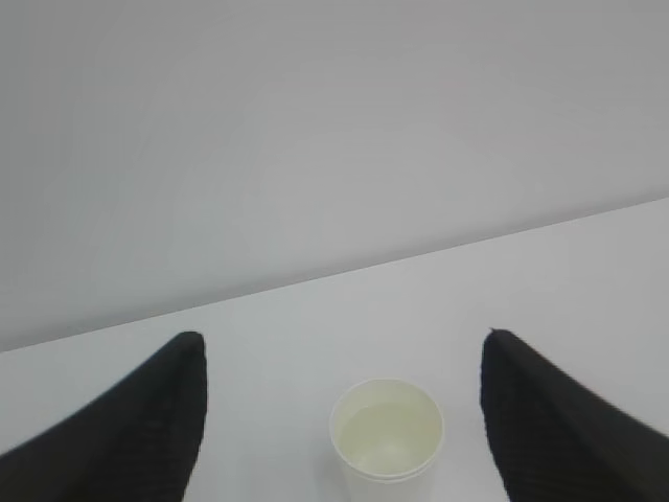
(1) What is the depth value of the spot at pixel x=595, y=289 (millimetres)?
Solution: 540 millimetres.
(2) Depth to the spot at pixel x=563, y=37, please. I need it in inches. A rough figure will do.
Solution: 21 inches.
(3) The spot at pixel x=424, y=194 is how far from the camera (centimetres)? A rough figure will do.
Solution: 60 centimetres.
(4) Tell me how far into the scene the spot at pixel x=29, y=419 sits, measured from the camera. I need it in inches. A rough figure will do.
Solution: 18 inches.
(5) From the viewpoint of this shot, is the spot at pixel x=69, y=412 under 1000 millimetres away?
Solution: Yes.
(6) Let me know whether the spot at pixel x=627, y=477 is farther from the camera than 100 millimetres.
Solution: No.
